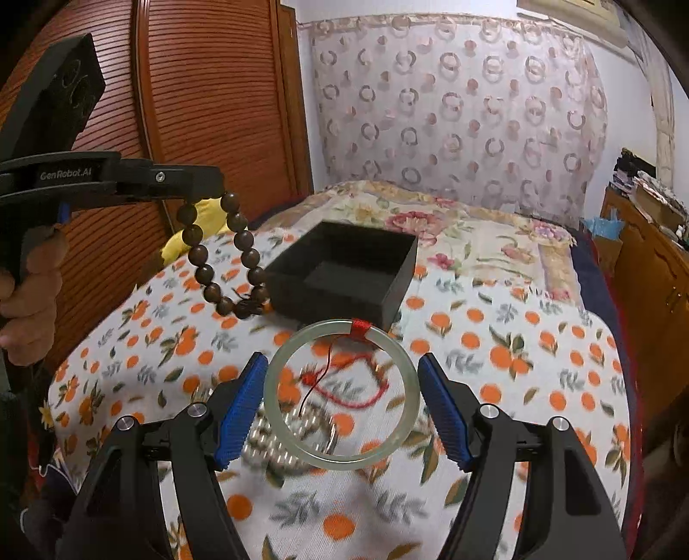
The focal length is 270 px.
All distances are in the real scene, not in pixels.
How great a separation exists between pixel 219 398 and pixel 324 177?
2.449 metres

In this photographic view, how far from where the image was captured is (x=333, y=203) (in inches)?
46.68

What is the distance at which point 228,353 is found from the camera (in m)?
0.249

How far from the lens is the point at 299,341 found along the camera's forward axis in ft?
0.402

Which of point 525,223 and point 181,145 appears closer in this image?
point 181,145

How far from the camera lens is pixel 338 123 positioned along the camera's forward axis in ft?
6.206

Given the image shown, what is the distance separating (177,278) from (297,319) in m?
0.245

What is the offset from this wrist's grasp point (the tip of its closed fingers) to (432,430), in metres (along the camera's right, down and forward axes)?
(0.067, 0.071, 0.045)

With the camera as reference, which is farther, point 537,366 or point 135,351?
point 135,351

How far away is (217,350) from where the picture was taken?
25.2cm

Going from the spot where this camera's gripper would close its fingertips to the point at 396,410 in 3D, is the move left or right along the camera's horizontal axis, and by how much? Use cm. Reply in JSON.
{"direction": "right", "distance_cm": 4.1}

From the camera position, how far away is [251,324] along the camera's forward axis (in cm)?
28.0

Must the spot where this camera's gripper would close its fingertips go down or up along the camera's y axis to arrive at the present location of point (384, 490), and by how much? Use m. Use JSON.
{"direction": "down", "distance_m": 0.100}

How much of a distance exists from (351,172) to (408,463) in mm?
2279

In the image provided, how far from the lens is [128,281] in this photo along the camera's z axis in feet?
2.243

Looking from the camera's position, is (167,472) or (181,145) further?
(181,145)

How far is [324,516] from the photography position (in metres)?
0.129

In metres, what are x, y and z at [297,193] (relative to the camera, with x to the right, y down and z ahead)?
(-0.250, -0.536, 1.377)

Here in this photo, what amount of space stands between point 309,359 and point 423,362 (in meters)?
0.151

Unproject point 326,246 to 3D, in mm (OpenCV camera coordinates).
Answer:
(-23, -59, 352)

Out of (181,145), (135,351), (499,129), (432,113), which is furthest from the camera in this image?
(432,113)

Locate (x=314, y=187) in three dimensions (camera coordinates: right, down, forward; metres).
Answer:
(-0.273, -0.970, 2.355)

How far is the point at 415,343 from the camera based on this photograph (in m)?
0.244

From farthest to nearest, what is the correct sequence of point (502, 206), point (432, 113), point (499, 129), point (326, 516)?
point (502, 206) → point (432, 113) → point (499, 129) → point (326, 516)

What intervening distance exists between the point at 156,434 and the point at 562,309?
0.389 meters

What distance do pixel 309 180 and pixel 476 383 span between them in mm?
2367

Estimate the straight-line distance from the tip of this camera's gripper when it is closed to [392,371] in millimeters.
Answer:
108
